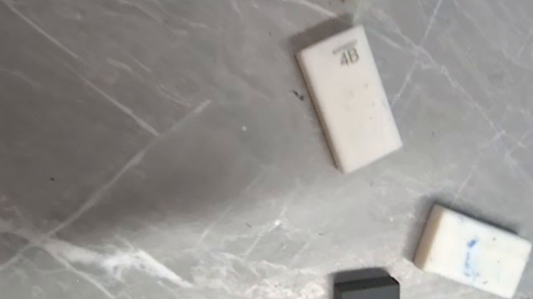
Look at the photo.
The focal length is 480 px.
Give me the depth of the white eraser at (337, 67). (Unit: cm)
16.5cm.
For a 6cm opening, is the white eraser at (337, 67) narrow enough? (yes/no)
Yes.
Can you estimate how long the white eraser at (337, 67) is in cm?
4.3cm.
